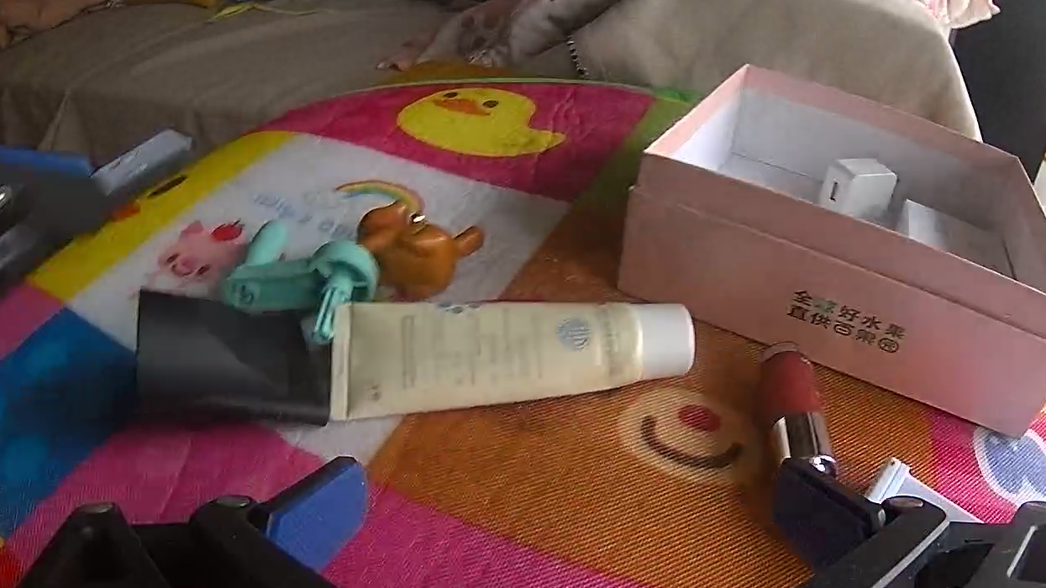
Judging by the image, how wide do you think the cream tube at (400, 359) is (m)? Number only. 0.036
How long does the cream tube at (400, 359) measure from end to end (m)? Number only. 0.132
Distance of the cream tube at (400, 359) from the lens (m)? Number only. 0.217
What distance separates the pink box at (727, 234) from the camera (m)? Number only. 0.242
